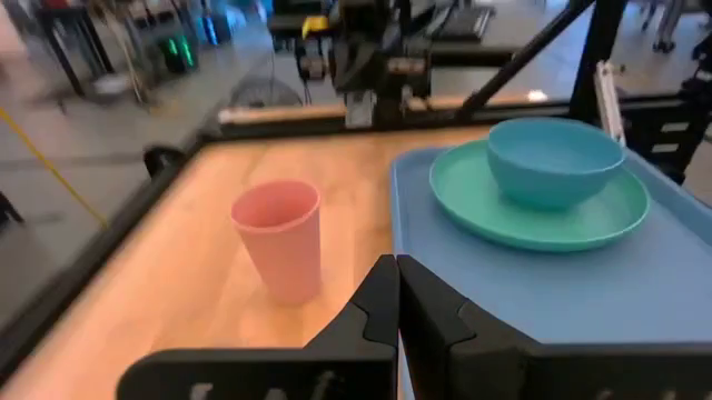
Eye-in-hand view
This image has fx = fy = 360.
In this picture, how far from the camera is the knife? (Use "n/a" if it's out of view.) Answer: n/a
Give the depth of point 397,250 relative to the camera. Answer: 0.390 m.
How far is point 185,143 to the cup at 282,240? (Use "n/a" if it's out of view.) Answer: 0.464 m.
